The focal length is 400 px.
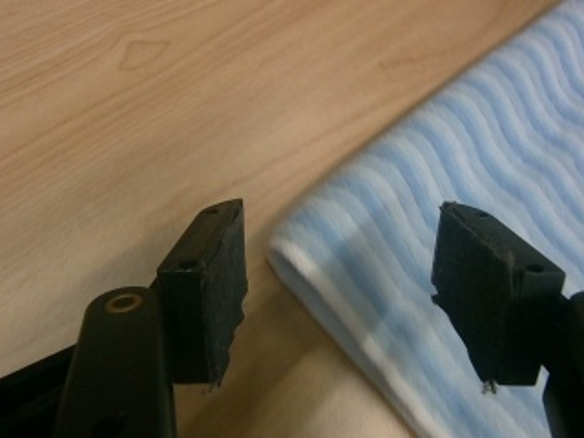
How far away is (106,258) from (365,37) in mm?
142

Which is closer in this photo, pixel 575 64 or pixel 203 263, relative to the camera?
pixel 203 263

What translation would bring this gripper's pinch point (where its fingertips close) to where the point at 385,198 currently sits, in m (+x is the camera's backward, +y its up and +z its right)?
(-0.012, 0.014, 0.016)

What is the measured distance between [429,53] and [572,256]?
10.8 cm

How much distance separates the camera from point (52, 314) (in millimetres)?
117

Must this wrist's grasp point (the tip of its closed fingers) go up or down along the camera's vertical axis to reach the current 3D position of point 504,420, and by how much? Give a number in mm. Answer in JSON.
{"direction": "down", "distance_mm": 48}

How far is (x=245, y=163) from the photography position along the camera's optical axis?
146 millimetres

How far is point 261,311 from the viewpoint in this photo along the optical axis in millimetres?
128

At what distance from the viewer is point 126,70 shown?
0.492ft

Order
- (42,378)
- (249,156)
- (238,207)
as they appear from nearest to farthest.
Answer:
1. (42,378)
2. (238,207)
3. (249,156)

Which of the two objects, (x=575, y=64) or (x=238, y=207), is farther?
(x=575, y=64)

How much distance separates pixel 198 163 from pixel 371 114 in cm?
7.4

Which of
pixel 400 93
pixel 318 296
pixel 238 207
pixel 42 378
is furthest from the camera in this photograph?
pixel 400 93

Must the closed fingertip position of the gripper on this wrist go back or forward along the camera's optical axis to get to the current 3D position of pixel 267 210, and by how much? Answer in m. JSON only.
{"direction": "forward", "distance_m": 0.027}

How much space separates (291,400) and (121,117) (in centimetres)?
11.2

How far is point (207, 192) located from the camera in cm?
13.9

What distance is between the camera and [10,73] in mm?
141

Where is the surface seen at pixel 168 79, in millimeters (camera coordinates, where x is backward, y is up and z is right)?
(-152, 53, -47)

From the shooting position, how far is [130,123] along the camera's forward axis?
0.468 feet

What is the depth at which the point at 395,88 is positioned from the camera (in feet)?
0.56

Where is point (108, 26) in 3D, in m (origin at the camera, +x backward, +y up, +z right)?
(-0.155, 0.075, -0.071)

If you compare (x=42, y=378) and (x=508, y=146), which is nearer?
(x=42, y=378)

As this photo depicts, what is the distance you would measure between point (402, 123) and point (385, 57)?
40 mm

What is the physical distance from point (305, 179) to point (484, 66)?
103 mm

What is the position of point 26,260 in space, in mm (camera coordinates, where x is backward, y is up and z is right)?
(-121, -12, -80)

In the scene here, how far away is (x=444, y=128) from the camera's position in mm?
153

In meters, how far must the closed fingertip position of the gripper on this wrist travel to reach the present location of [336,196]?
0.02
